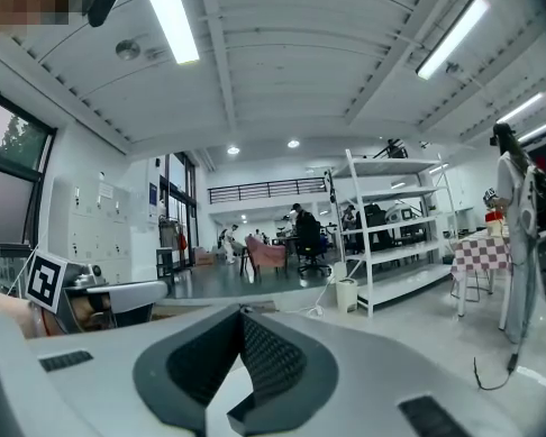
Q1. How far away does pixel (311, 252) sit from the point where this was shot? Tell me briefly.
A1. Pixel (311, 252) is at a depth of 3.42 meters.

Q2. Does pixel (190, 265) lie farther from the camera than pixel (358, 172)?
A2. yes

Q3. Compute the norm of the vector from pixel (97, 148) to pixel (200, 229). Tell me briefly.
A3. The straight-line distance between pixel (97, 148) and pixel (200, 229) is 3.55 meters.

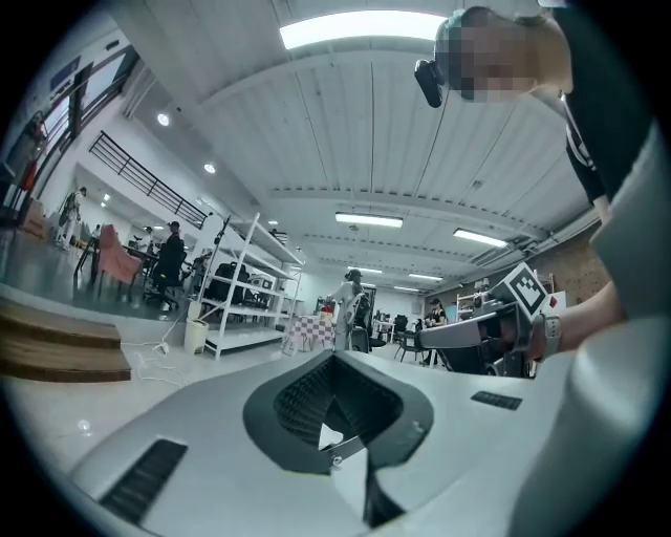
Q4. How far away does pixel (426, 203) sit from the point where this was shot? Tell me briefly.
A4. Pixel (426, 203) is at a depth of 2.36 meters.

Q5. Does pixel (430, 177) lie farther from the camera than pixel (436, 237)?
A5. no

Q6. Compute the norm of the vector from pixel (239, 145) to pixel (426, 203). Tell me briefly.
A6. The straight-line distance between pixel (239, 145) and pixel (426, 203) is 3.15 meters.

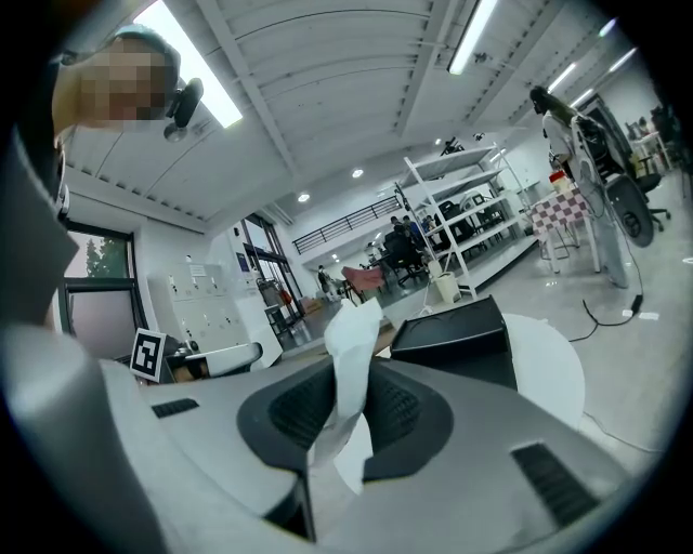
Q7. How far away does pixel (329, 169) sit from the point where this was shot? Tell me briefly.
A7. Pixel (329, 169) is at a depth of 2.44 meters.

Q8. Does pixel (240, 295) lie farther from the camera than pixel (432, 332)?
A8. yes

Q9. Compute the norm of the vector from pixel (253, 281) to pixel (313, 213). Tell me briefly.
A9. The straight-line distance between pixel (253, 281) and pixel (313, 213) is 2.65 meters.

